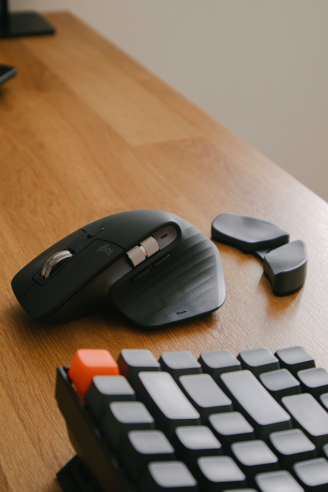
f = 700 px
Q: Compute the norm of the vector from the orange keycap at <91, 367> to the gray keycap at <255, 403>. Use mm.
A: Around 77 mm
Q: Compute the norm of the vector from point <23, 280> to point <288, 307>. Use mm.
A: Around 162 mm
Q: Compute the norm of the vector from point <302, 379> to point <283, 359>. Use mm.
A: Around 15 mm
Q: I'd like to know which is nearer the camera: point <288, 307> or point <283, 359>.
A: Point <283, 359>
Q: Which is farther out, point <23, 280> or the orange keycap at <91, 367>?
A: Point <23, 280>
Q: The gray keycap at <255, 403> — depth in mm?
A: Around 319 mm
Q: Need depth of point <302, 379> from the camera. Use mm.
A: Around 341 mm
